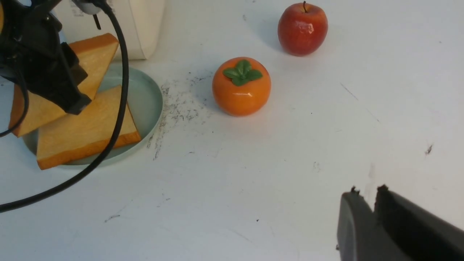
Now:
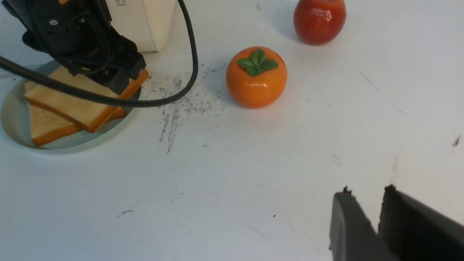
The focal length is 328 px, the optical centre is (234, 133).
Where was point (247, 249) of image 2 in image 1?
[231, 252]
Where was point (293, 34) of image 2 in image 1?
[277, 45]
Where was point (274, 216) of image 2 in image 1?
[256, 220]
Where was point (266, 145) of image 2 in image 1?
[251, 152]
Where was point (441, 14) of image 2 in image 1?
[418, 28]
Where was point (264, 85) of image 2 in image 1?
[249, 94]
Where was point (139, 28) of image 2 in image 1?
[128, 36]
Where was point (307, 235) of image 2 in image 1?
[288, 238]
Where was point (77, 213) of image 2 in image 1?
[64, 218]
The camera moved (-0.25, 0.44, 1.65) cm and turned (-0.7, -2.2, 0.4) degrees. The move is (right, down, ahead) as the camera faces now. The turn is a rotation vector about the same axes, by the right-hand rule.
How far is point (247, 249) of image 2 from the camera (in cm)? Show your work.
Same point in image 1: (231, 252)
Lens distortion: small
Without the rotation = (231, 252) rotated by (0.7, 2.2, -0.4) degrees = (244, 248)
Shift in x = 244 - 247 = -3 px, too small to triangulate
Depth by eye ≈ 34.5 cm
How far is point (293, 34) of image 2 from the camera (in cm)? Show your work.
Same point in image 1: (277, 45)
Lens distortion: small
Without the rotation = (277, 45) rotated by (0.7, 2.2, -0.4) degrees = (289, 40)
Shift in y = 40 - 34 = 6 px, too small to triangulate
Depth by eye ≈ 57.4 cm
